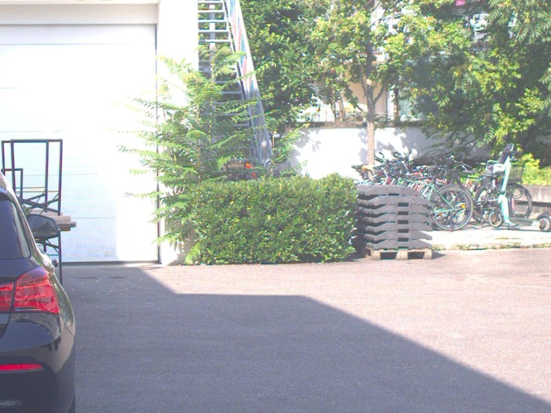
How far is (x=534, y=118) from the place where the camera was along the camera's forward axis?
3282 cm

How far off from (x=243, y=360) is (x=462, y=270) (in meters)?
9.43

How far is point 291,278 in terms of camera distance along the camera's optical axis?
19.6m

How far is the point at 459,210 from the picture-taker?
26994 mm

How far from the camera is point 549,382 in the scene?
11.2m

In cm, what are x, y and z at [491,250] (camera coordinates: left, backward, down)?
(-304, -2445, 62)

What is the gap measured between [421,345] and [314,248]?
9.04 m

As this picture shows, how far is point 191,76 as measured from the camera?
23.6 meters

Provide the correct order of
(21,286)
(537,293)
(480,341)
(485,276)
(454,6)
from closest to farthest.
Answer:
(21,286) → (480,341) → (537,293) → (485,276) → (454,6)

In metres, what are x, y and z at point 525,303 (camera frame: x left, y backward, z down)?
(-2.36, -16.40, 0.91)

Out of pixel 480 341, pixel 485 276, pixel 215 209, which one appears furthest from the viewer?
pixel 215 209

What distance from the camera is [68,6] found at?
24.0m

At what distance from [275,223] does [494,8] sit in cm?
1382

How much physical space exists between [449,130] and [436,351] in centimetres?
2331

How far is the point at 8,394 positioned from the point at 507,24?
26.0 metres

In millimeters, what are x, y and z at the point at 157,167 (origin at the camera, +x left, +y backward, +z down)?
(1668, -24316, -546)

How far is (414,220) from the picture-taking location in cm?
2265

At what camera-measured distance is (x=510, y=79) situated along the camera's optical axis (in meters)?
32.3

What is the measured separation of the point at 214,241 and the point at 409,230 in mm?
2570

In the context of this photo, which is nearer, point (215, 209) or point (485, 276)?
point (485, 276)

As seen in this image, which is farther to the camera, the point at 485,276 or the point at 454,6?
the point at 454,6

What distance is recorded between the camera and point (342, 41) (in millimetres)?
30509

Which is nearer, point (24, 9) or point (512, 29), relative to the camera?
point (24, 9)
